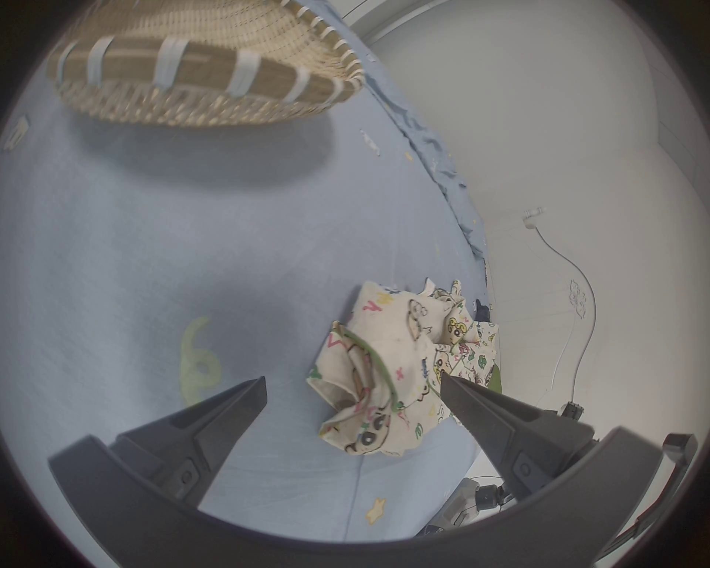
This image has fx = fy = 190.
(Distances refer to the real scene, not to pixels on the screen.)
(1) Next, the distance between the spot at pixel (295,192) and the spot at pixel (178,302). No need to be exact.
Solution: 11 cm.
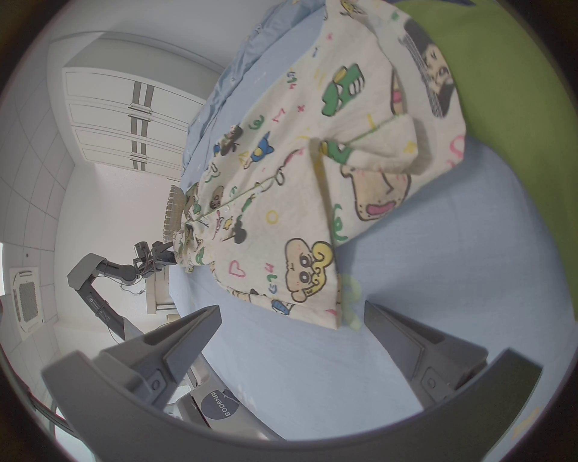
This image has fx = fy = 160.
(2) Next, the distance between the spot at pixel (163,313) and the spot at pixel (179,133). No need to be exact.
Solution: 319 cm.
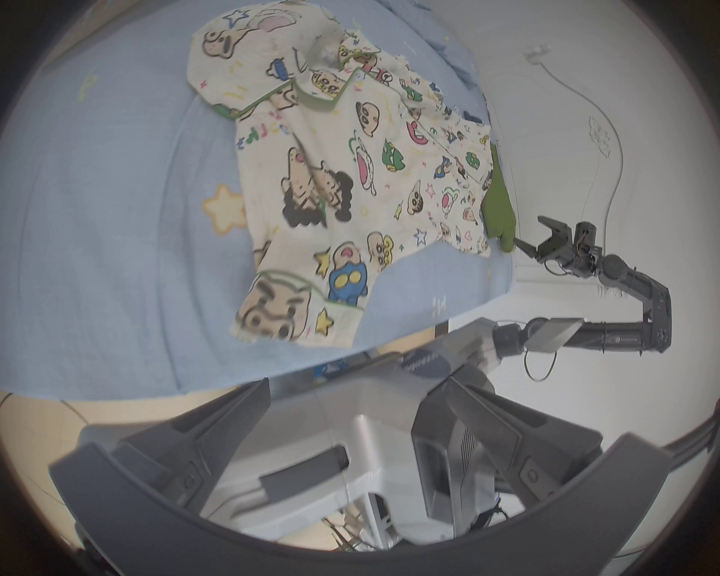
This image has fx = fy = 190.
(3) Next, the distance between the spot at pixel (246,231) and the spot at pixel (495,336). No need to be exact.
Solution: 53 cm.
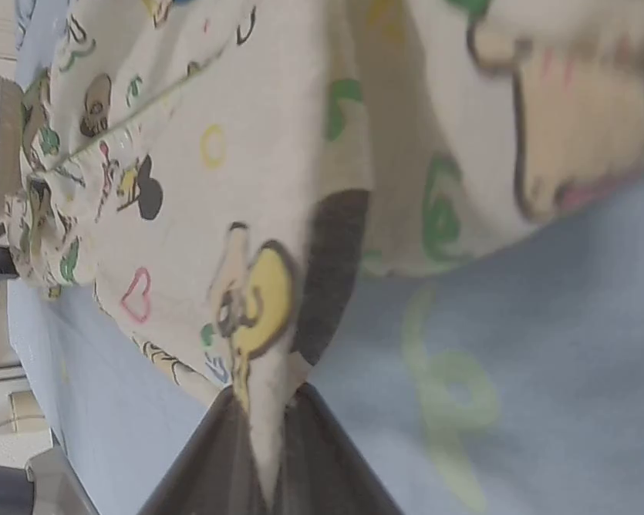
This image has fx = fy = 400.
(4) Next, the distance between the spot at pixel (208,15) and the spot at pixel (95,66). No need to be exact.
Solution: 10 cm.
